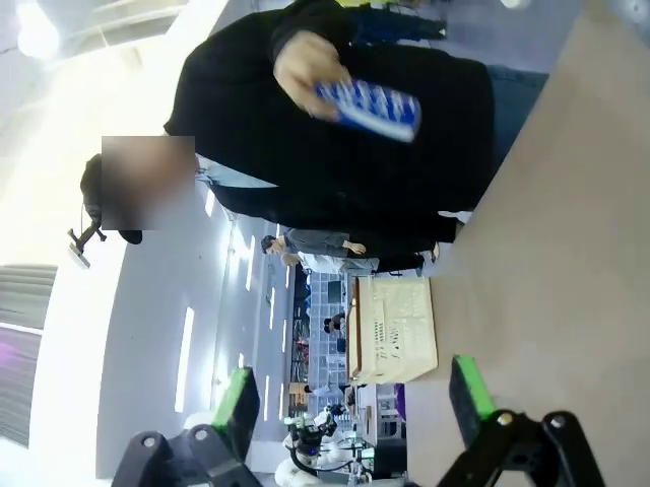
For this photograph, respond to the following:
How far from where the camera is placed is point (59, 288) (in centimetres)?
214.8

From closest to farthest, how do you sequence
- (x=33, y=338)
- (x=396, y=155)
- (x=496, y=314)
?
(x=496, y=314), (x=396, y=155), (x=33, y=338)

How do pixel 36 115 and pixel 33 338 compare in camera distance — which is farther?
pixel 36 115

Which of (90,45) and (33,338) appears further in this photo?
(90,45)

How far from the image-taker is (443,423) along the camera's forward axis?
781 millimetres

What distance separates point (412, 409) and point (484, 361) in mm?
575

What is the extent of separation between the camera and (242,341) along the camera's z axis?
5.16 meters

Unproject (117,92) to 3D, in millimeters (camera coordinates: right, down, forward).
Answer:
(-2010, -1545, 2922)

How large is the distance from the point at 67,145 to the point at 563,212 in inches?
142.26

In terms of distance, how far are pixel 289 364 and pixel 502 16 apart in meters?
5.89

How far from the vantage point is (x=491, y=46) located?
2.13 metres

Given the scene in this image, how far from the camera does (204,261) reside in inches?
153.59

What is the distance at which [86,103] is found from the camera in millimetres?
2841

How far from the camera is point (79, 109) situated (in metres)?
2.81

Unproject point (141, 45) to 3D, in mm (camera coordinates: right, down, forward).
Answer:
(-1953, -2212, 3130)

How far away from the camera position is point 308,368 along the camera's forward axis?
6104 mm

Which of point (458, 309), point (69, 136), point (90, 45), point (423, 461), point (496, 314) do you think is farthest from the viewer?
point (90, 45)

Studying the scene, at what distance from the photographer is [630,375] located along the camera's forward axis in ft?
0.80

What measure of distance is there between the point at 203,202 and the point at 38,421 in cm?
281.8

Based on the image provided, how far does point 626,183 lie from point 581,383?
0.22 m

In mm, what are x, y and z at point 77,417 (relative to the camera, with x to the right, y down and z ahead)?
(-1549, 1042, 1758)

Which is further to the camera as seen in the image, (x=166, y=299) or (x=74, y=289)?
(x=166, y=299)

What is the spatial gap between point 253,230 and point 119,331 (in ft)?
12.18
